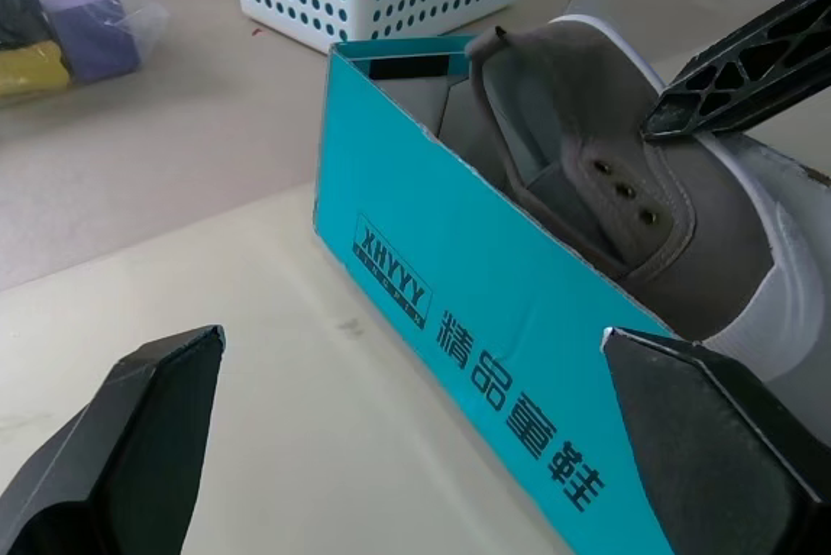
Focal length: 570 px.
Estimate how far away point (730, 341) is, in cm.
15.8
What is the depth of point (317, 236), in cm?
26.3
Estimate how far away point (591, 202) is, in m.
0.196
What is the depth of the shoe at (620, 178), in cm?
18.0
